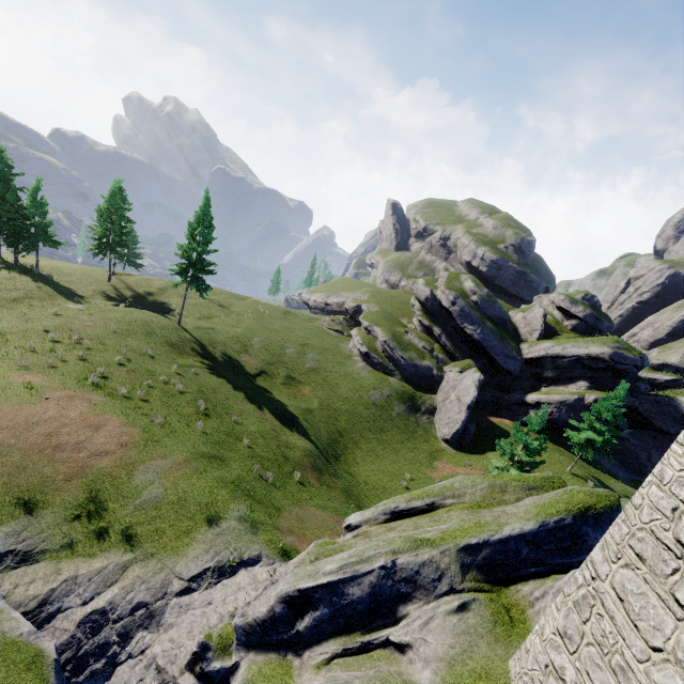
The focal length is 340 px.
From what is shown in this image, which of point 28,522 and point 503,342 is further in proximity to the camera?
point 503,342

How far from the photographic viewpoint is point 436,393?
150 ft

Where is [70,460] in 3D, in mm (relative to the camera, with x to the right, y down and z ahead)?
(-12961, 5628, 16297)

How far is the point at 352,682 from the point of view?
7512 millimetres

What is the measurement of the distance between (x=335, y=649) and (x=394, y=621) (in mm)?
1727

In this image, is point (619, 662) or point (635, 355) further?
point (635, 355)

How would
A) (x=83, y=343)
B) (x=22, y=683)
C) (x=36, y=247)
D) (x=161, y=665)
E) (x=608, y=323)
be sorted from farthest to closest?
(x=608, y=323), (x=36, y=247), (x=83, y=343), (x=161, y=665), (x=22, y=683)

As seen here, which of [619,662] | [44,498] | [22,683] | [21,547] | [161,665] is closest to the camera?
[619,662]

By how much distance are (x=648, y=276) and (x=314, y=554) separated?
8412cm

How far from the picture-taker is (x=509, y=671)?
22.0 ft

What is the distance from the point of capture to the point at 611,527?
5.62 meters

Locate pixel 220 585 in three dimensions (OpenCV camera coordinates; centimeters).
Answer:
(-459, 921, 1295)

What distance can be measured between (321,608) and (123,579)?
8.70 metres

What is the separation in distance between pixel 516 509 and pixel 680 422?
42416 millimetres

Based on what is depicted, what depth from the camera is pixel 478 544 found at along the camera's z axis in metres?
8.52

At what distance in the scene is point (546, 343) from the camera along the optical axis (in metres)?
41.8

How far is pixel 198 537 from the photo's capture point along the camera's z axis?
14.5 meters

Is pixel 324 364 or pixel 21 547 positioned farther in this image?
pixel 324 364

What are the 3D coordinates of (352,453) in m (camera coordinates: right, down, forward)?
(1.02, 11.26, 34.47)

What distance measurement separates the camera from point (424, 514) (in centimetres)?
1062

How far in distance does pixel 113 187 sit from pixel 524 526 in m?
54.7

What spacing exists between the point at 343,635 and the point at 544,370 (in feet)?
136

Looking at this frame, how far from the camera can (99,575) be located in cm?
1289
